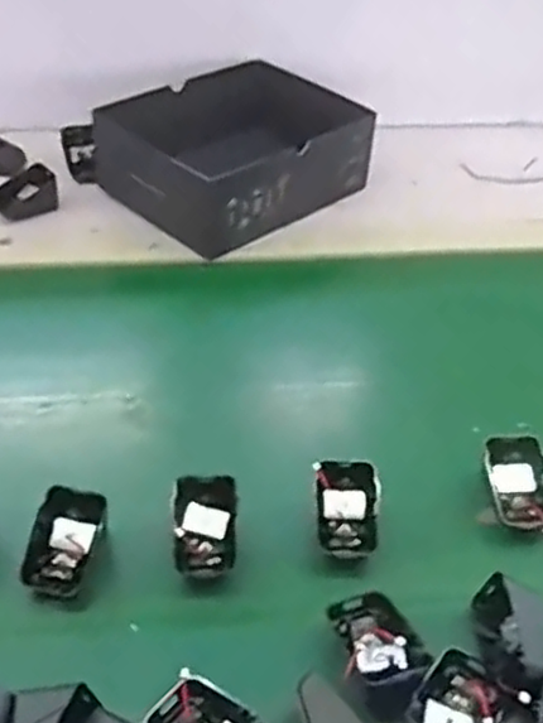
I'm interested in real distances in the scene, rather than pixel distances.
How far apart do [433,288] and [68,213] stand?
0.385 meters

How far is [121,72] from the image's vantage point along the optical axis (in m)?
1.272

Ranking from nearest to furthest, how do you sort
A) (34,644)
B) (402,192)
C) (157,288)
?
(34,644), (157,288), (402,192)

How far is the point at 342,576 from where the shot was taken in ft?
1.813

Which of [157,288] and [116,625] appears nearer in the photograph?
[116,625]

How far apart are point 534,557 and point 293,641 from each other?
185 mm

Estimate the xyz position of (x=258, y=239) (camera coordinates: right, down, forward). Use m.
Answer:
(-0.014, -0.125, 0.847)

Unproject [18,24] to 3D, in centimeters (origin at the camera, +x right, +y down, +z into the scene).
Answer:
(-35.7, -47.4, 117.1)

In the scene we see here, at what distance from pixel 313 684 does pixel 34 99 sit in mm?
1065

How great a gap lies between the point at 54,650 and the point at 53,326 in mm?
328

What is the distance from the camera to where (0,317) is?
745 millimetres

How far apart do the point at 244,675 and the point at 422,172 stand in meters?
0.670

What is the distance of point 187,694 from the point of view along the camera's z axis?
458mm

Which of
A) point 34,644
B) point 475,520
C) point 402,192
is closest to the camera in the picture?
point 34,644

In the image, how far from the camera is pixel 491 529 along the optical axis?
23.22 inches

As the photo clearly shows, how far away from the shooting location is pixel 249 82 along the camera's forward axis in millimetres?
980

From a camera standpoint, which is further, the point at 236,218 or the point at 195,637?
the point at 236,218

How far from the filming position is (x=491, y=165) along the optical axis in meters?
0.997

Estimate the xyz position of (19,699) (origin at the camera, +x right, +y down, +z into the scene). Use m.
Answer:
(-0.138, 0.185, 0.441)

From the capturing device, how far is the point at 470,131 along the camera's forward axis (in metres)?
1.046

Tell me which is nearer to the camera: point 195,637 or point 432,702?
point 432,702

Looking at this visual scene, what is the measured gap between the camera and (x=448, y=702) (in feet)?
1.552

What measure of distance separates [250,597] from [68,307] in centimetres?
34.5
